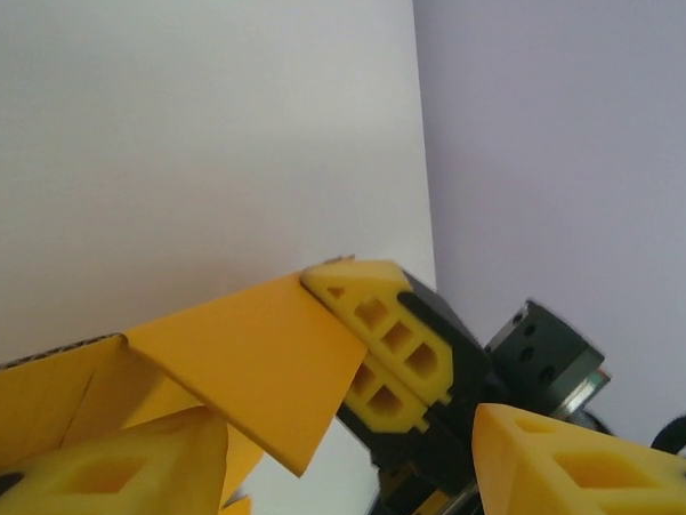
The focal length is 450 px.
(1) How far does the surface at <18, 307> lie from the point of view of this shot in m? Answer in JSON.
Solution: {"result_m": 0.162}
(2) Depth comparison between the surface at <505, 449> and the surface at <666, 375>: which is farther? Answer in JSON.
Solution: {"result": "surface at <666, 375>"}
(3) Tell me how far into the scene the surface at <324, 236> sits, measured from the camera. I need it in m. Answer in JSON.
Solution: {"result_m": 0.393}
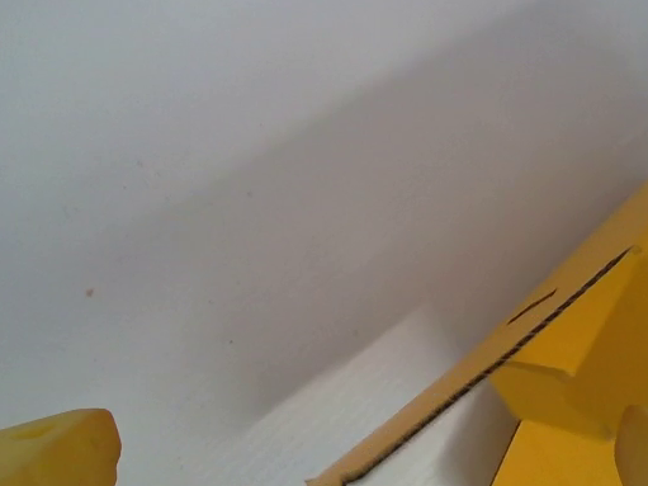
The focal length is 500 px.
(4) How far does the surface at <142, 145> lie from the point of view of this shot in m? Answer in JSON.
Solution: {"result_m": 0.231}
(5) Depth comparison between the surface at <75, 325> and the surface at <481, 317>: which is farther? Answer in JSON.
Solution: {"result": "surface at <481, 317>"}
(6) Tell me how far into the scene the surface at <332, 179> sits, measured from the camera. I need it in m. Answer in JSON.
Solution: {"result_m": 0.249}
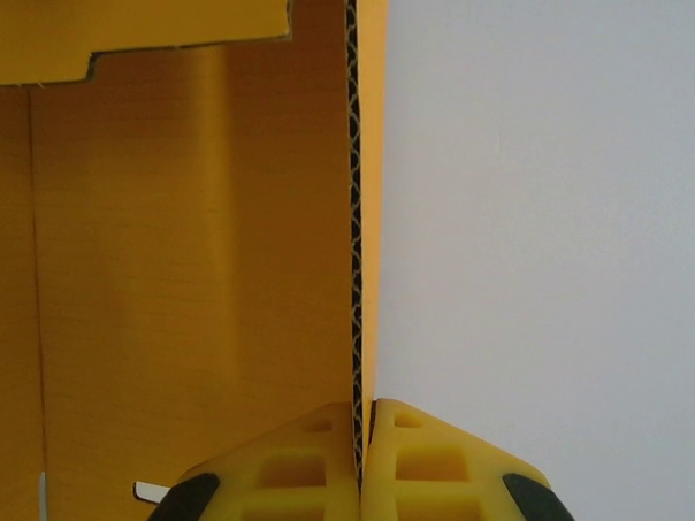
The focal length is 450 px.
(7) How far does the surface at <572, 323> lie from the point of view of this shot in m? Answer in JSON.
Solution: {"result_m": 0.384}
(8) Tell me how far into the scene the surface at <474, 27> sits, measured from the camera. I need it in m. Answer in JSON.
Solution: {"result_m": 0.383}
